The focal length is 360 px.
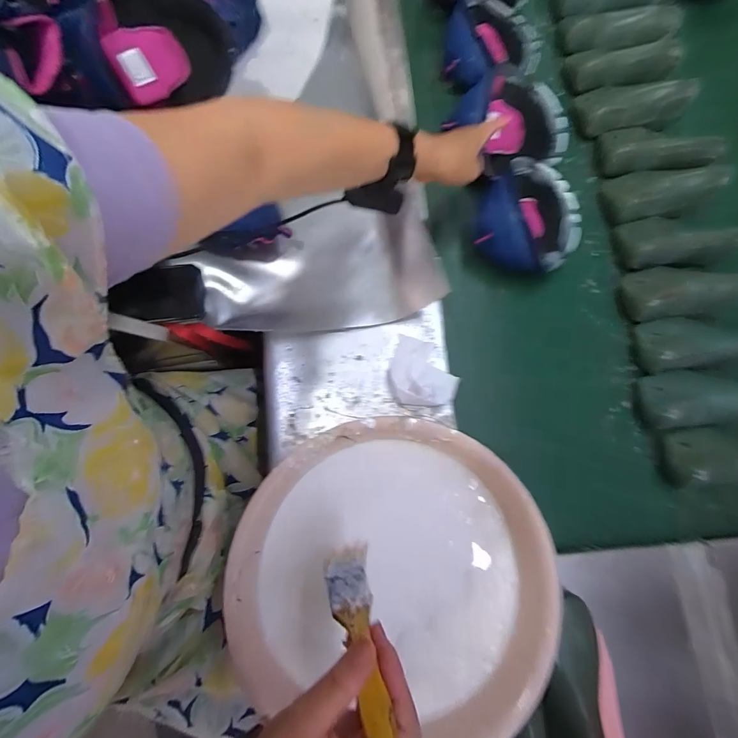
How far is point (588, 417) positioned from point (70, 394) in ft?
1.978

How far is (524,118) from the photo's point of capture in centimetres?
61.8

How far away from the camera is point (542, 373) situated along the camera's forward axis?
1.871 feet

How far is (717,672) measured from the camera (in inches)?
17.56

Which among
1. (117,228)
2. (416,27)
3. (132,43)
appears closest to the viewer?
(117,228)

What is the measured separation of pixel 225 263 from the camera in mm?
529

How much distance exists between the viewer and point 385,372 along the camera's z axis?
1.683ft

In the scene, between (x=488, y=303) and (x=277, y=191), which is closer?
(x=277, y=191)

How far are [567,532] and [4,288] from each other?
1.868ft

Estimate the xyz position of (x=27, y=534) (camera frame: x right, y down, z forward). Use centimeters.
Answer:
(-17.6, 8.5, 18.8)

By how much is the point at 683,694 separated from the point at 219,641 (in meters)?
0.550

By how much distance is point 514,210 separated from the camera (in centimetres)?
50.7

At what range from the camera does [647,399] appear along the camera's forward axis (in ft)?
1.713

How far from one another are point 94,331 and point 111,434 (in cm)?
7.2

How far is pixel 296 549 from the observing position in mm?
455

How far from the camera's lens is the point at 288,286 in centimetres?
53.7

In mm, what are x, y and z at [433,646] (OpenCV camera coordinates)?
(64, 274, 360)

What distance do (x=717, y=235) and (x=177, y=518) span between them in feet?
2.618

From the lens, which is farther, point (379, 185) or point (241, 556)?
point (379, 185)

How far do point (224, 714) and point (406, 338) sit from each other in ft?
1.720

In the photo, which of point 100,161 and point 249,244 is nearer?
point 100,161

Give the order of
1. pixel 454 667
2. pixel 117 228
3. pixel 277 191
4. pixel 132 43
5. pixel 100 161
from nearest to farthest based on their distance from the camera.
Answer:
pixel 100 161, pixel 117 228, pixel 277 191, pixel 454 667, pixel 132 43

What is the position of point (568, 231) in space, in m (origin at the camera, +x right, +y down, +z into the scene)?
(0.322, -0.222, 0.589)
